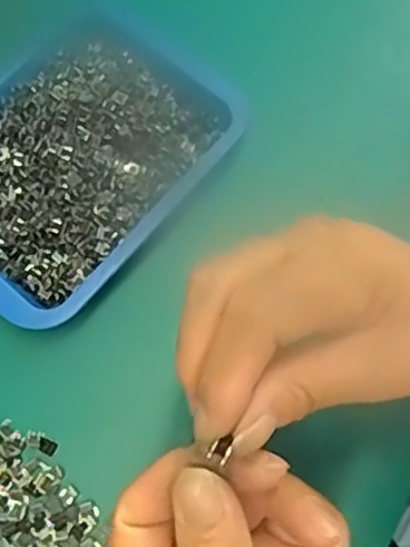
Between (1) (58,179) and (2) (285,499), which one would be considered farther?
(1) (58,179)

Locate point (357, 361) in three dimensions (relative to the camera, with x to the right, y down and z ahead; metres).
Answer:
(0.048, 0.028, 0.226)

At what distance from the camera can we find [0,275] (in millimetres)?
326

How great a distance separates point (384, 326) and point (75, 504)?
16.9 cm

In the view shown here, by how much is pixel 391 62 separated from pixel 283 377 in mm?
235

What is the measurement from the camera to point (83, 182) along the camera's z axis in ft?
1.10

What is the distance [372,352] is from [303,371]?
0.02 m

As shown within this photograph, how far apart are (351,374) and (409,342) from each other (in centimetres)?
2.2

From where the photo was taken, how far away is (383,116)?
375 mm

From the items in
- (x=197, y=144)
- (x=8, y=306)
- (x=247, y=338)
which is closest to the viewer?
(x=247, y=338)

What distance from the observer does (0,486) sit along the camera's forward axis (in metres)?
0.32

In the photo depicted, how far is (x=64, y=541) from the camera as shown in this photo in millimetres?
309

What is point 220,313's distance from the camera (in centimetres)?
21.3

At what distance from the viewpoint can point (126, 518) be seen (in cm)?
23.1

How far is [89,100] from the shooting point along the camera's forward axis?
1.146 feet

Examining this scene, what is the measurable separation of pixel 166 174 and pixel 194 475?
171 mm

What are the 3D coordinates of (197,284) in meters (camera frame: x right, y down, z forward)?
(-0.002, 0.003, 0.222)

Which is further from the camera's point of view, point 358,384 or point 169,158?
point 169,158

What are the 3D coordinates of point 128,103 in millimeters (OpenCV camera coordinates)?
(-38, -86, 351)

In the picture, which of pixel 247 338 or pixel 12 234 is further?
pixel 12 234

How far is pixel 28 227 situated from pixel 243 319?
0.16m

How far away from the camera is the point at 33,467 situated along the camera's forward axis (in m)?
0.32

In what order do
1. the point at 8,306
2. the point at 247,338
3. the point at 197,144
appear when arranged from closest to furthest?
the point at 247,338, the point at 8,306, the point at 197,144
